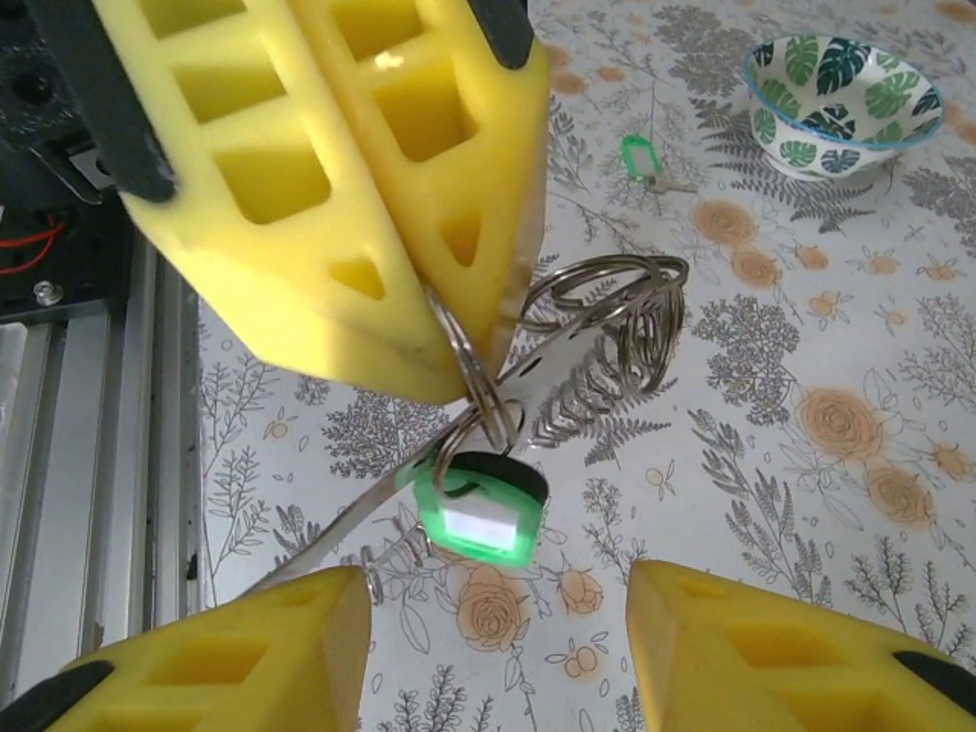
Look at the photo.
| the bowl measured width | 0.119 metres. |
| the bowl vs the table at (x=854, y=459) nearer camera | The table. |
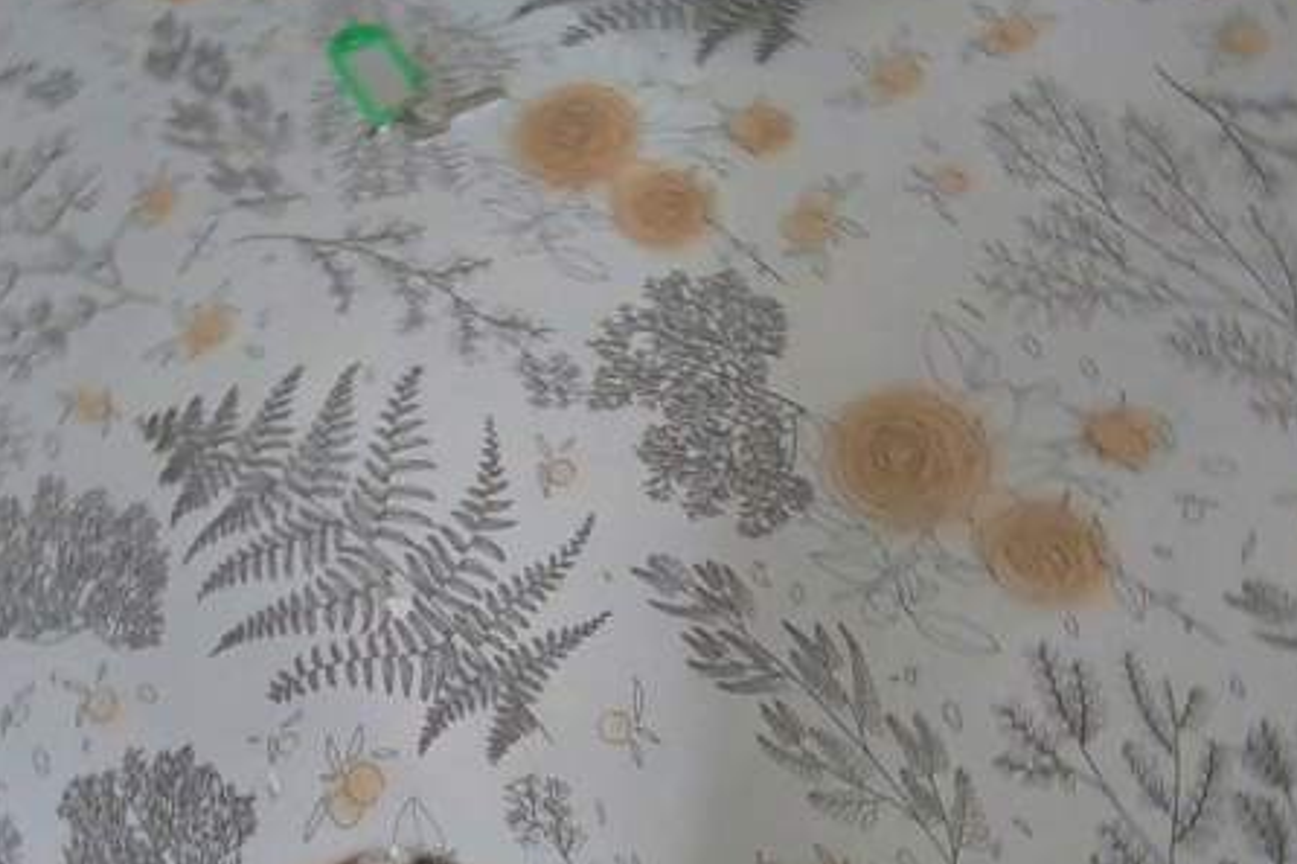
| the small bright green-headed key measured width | 0.025 metres. |
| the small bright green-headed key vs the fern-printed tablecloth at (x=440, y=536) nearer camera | The fern-printed tablecloth. |
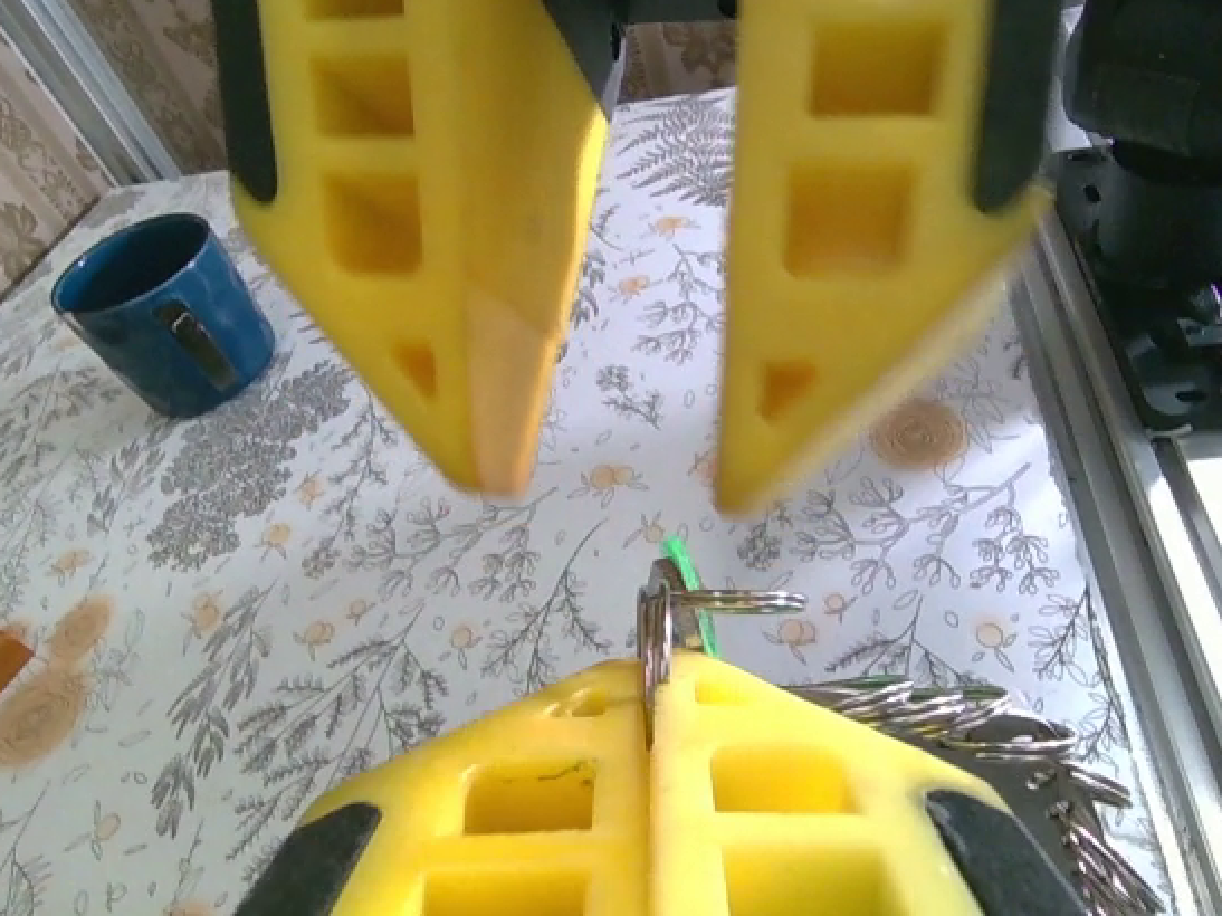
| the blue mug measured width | 0.086 metres. |
